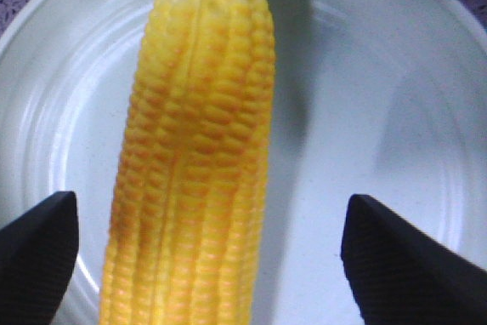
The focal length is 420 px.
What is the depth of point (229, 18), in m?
0.111
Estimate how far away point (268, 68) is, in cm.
11.7
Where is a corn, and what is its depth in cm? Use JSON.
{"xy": [187, 208], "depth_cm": 11.5}
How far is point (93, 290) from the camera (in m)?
0.168
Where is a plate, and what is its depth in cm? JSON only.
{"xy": [380, 111], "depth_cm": 14.7}
